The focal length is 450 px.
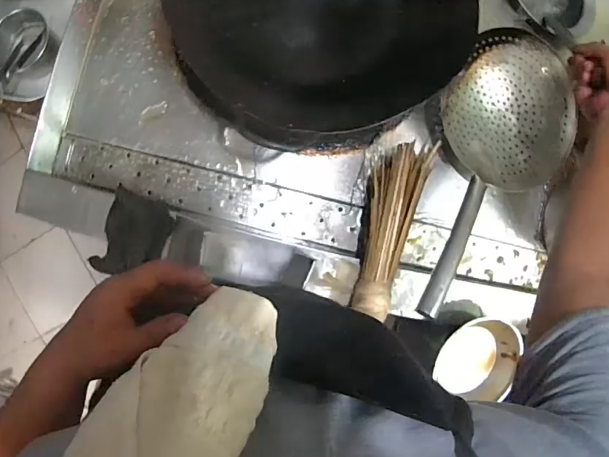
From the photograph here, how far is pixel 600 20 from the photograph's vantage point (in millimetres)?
752

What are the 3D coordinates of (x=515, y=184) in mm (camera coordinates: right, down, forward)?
(360, -60, 695)

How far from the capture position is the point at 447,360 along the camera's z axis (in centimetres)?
67.0

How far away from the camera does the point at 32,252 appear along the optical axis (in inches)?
51.04

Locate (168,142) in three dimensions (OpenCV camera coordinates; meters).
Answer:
(-0.215, -0.135, 0.675)

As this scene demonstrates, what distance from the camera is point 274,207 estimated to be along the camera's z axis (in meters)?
0.696

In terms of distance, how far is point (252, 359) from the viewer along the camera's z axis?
0.250 metres

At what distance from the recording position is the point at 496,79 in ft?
2.153

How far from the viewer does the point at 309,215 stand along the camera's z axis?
2.307 feet

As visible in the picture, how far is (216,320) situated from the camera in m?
0.267

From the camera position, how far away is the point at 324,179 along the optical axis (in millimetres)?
717
